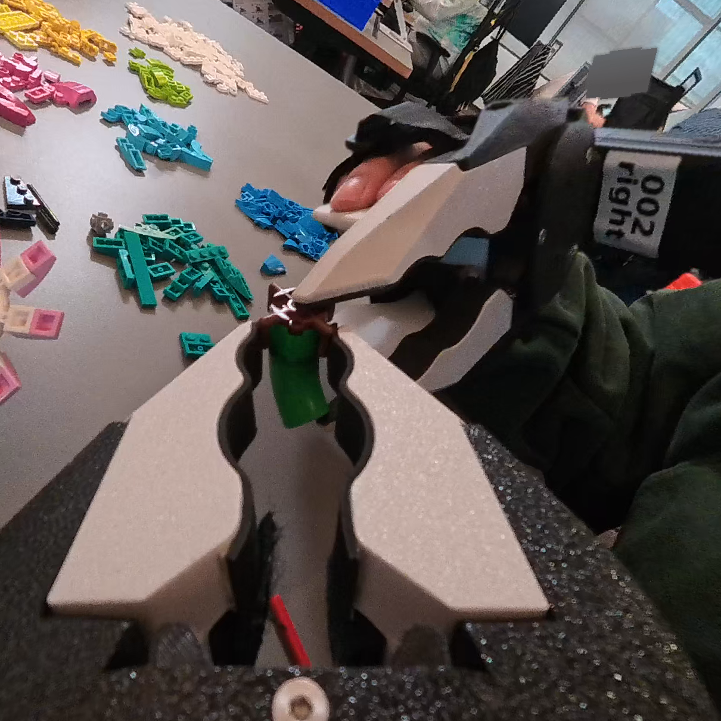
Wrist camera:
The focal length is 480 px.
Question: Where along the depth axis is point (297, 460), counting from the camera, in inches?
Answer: The depth is 9.0 in.

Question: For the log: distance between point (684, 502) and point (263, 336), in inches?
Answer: Around 10.0 in, point to point.

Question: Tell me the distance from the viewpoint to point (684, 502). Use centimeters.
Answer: Approximately 27.5 cm.

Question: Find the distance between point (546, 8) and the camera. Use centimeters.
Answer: About 498.0 cm from the camera.

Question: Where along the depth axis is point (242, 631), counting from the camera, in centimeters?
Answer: It's about 16.1 cm away.

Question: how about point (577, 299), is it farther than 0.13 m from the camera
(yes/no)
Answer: Yes.

